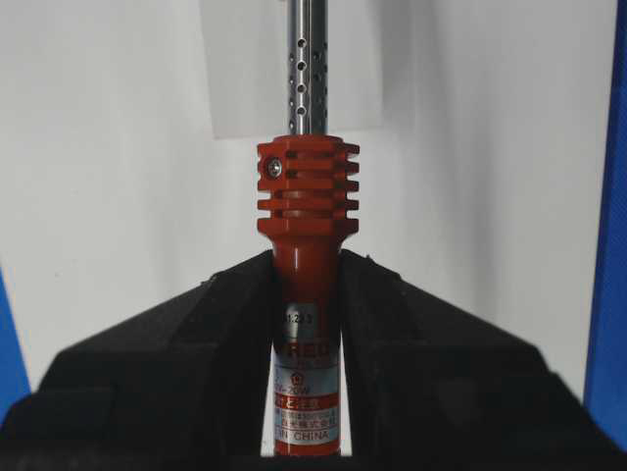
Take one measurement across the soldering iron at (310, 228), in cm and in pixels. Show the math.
Real size ~ 2.3 cm
Edges: (258, 228), (357, 228)
Size in the image = 357 - 258 = 99 px
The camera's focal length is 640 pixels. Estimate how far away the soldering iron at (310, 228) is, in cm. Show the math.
Depth = focal length * real size / size in the image = 640 * 2.3 / 99 = 14.9 cm
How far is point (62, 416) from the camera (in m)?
0.068
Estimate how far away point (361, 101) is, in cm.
20.6
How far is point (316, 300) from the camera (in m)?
0.147
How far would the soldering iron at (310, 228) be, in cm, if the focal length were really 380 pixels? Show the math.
Depth = focal length * real size / size in the image = 380 * 2.3 / 99 = 8.8 cm
